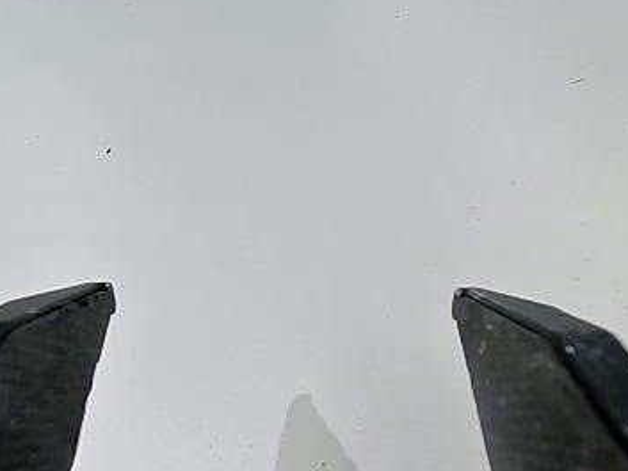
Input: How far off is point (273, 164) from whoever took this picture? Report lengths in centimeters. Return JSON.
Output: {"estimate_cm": 19.4}
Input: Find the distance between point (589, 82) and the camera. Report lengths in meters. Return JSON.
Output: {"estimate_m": 0.178}
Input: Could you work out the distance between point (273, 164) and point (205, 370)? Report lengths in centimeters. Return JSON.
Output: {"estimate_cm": 7.9}
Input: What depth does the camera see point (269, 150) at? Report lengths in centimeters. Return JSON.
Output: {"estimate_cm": 19.8}
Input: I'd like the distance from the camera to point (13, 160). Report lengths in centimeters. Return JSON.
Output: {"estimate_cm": 23.5}
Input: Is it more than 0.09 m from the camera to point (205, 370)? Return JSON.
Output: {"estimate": true}
